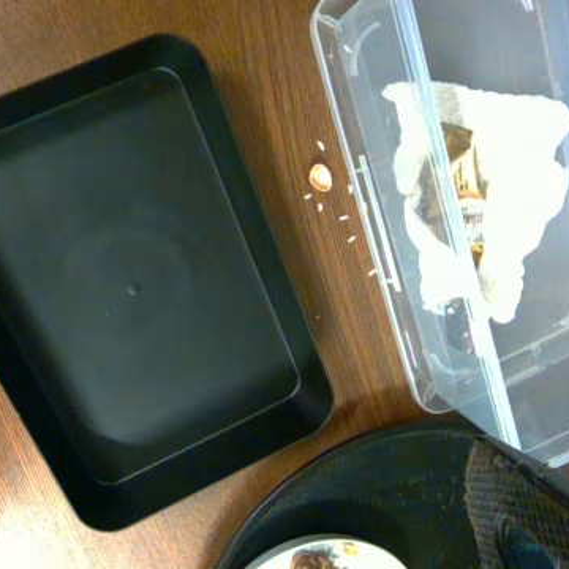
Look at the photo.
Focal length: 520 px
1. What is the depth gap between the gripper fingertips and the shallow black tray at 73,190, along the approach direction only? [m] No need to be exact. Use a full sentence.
Along the gripper's pointing direction, the shallow black tray at 73,190 lies ahead of the fingertips by 0.25m.
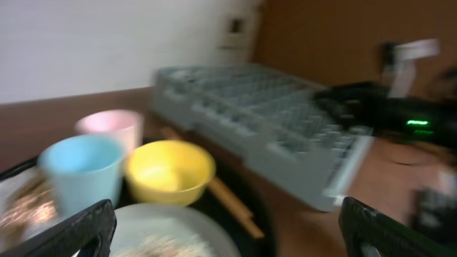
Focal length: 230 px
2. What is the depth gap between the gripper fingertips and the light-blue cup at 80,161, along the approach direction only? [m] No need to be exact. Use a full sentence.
Along the gripper's pointing direction, the light-blue cup at 80,161 lies ahead of the fingertips by 0.17m.
